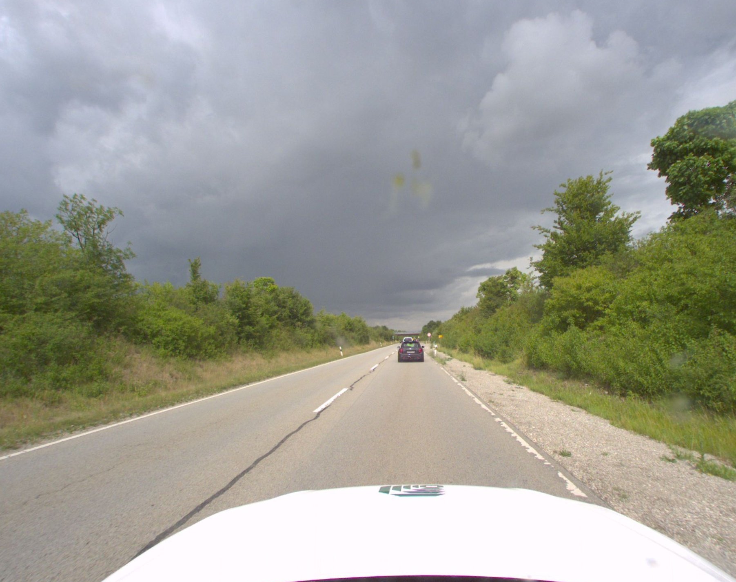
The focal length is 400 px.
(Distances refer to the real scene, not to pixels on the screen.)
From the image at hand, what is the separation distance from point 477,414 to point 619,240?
712 inches

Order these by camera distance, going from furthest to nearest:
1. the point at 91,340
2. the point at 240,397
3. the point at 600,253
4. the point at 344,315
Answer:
the point at 344,315
the point at 600,253
the point at 91,340
the point at 240,397

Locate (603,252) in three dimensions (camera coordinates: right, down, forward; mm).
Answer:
(12891, -2082, 20749)

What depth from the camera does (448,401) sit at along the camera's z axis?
922cm

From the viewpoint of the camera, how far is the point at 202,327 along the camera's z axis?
2184cm

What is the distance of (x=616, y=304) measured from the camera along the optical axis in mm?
11900

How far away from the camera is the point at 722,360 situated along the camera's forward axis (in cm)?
631

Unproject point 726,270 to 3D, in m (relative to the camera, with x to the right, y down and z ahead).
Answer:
(7.25, -0.41, 7.39)

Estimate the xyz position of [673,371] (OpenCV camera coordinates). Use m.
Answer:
(6.29, 1.61, 7.43)

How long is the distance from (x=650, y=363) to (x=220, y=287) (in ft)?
82.1

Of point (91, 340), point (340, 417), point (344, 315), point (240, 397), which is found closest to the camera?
point (340, 417)

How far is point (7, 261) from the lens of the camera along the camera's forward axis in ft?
46.0

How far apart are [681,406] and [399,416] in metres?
5.50

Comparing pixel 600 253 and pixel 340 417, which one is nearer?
pixel 340 417

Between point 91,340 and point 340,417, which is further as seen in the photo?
point 91,340

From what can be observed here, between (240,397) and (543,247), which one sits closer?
(240,397)

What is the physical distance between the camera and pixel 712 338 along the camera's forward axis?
6535mm

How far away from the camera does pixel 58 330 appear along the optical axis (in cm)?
1288

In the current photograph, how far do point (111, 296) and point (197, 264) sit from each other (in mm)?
8891

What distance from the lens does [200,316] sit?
22.8 m

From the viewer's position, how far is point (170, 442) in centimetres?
622

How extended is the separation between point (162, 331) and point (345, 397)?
11.9 meters

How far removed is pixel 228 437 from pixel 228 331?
19.2m
